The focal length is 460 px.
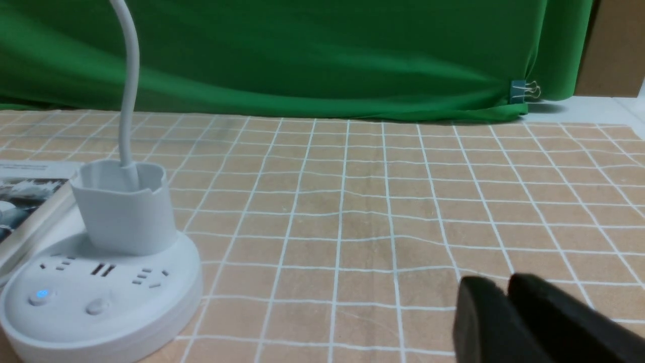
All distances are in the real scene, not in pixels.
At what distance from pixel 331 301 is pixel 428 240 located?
0.119 metres

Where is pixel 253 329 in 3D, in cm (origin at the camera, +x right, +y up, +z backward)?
(-5.6, -10.0, -32.8)

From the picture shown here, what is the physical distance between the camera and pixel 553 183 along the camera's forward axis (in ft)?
1.673

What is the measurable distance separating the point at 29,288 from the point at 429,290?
29.1 cm

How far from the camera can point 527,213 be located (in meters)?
0.459

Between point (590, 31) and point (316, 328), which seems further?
point (590, 31)

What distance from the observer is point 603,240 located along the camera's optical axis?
41.7cm

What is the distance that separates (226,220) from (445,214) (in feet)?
0.711

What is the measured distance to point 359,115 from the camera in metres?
0.666

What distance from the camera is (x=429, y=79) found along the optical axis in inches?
25.62

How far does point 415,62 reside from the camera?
64.0 cm

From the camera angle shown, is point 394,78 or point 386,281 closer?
point 386,281

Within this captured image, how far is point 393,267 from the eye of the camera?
15.25 inches

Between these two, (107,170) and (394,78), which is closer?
(107,170)

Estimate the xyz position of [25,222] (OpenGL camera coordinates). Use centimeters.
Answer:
(-25.3, -2.7, -37.9)

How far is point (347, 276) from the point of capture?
0.378 m

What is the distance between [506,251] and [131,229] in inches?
12.24

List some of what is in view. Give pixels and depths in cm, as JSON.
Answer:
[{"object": "desk lamp", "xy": [101, 302], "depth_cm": 30.7}]
